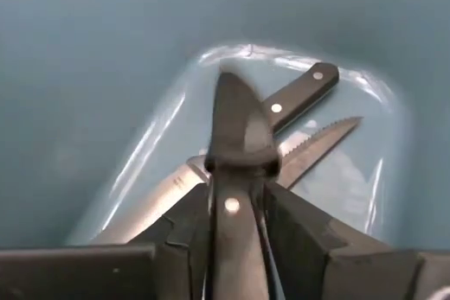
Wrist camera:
Relative to my fingers, the serrated blade at (x=325, y=136) is on my right.
The axial distance from the jaws to the black-handled knife at (x=234, y=128) is 0.7 inches.
Viewed through the wrist-mounted camera, the black riveted handle at (x=307, y=85) is displaced vertically from the gripper's boresight by 1.3 inches up.
With respect to the fingers, the black riveted handle at (x=307, y=85) is located on the right.
For the fingertips to be even with the serrated blade at (x=325, y=136), the arm must advance 2.5 inches.
